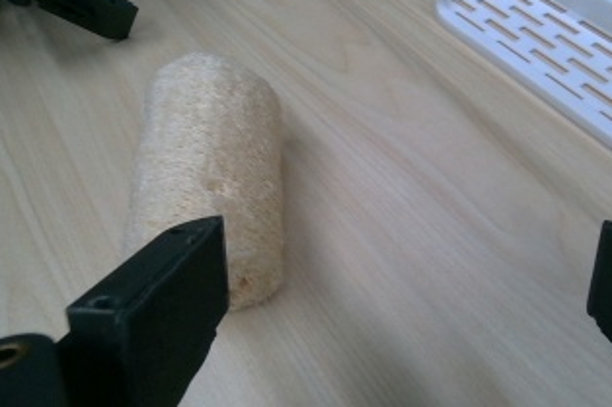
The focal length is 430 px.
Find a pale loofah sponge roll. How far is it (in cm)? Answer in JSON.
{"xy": [207, 174], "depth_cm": 12.8}
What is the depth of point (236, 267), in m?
0.123
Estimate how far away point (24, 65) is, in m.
0.233
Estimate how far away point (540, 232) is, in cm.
16.2
